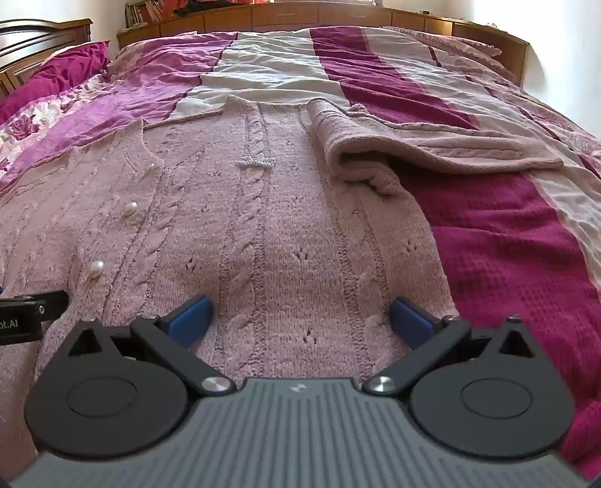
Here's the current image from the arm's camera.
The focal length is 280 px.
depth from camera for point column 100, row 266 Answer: 143 mm
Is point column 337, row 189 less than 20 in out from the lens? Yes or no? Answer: yes
